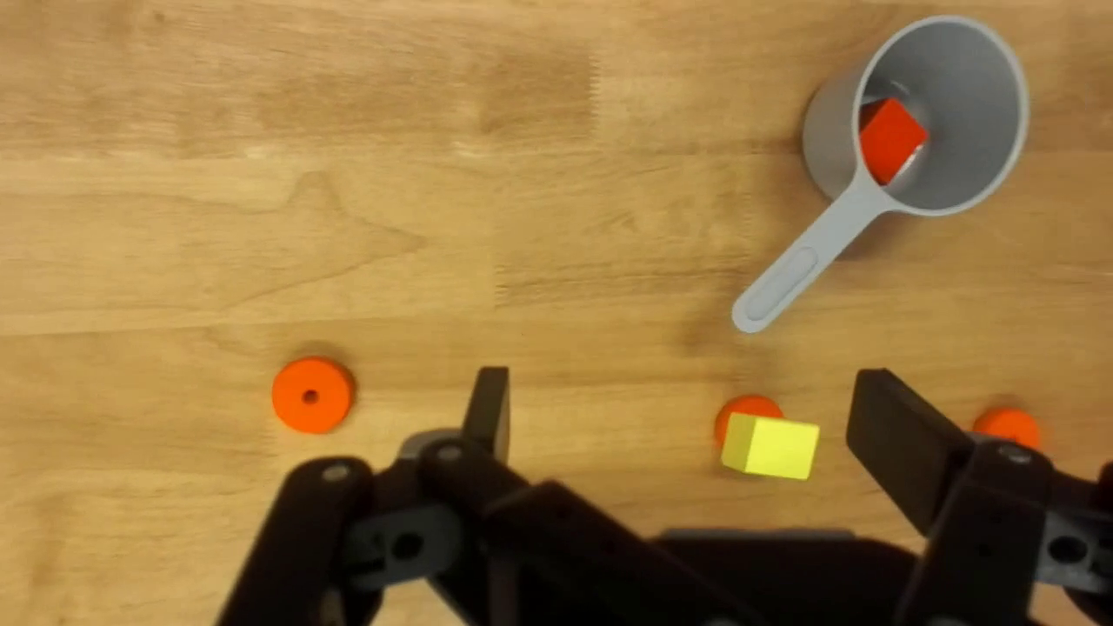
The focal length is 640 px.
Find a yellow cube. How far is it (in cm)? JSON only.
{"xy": [770, 444], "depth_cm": 31.2}
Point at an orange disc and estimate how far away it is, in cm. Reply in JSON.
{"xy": [310, 389], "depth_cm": 30.3}
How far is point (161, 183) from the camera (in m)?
0.29
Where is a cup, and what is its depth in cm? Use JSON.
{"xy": [944, 66], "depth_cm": 30.3}
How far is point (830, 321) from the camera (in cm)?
35.2
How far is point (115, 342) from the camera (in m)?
0.30
